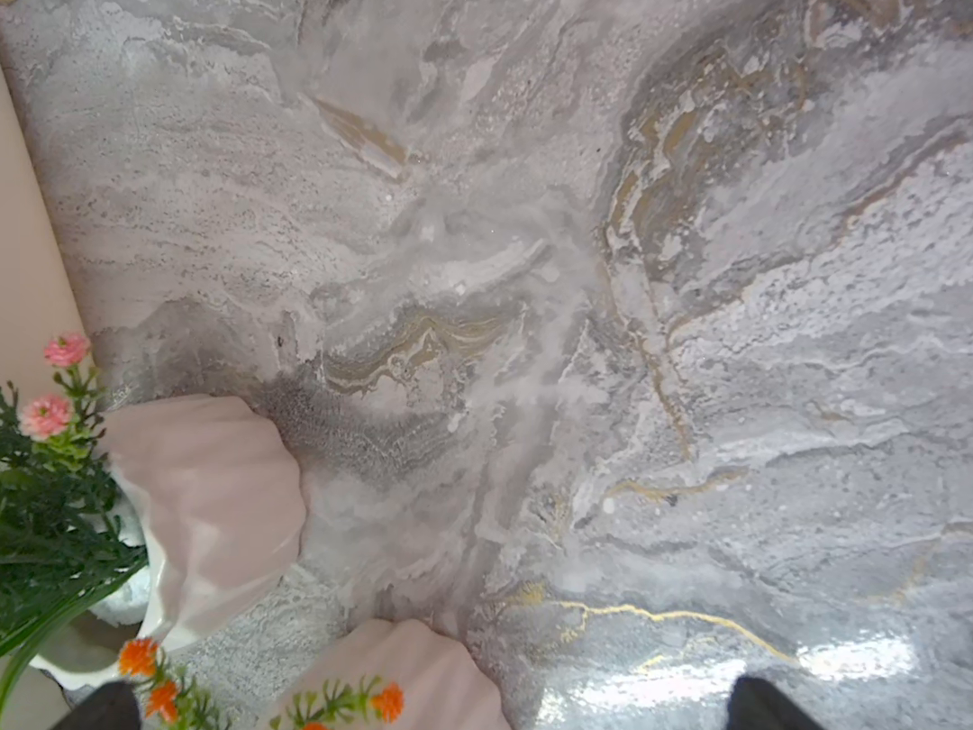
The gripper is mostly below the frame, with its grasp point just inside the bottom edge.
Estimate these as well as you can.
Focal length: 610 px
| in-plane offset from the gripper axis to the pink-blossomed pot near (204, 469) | left by 79 millimetres; down by 37 millimetres |
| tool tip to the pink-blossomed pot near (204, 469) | 144 millimetres |
